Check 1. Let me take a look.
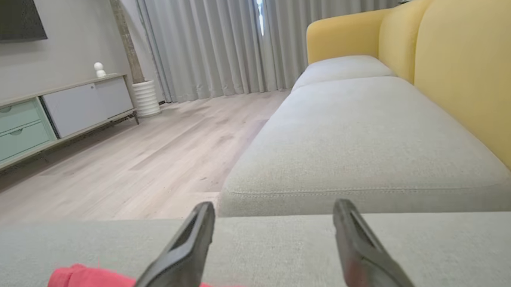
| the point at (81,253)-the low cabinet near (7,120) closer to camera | The point at (81,253). |
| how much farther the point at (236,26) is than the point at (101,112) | 0.99m. |
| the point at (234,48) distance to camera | 3.68m. |
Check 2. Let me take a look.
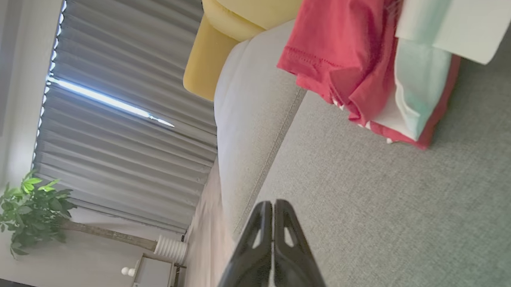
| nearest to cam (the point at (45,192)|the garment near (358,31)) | The garment near (358,31). |
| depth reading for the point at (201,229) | 3.06m. |
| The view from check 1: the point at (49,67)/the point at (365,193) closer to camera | The point at (365,193). |
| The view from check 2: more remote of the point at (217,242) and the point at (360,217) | The point at (217,242). |
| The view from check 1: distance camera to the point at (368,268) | 0.07m. |
